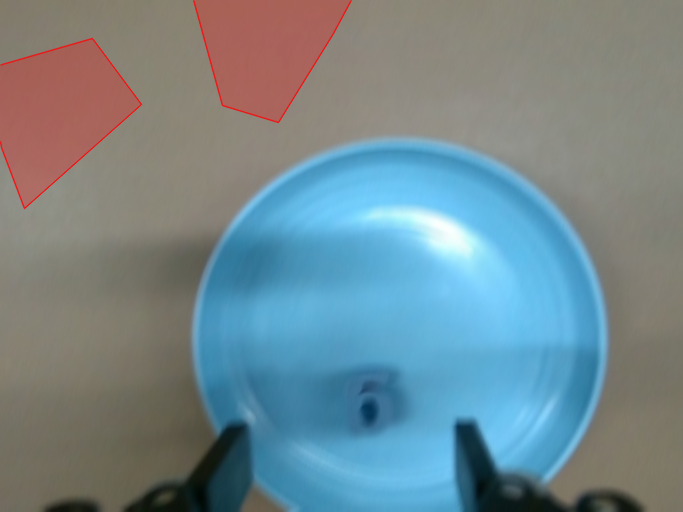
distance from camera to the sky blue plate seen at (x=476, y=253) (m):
0.232
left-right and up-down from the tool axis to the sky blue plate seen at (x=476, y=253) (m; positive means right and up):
(+0.058, +0.059)
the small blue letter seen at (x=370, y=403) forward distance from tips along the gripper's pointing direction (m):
0.077
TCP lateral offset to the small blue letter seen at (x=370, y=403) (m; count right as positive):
+0.006
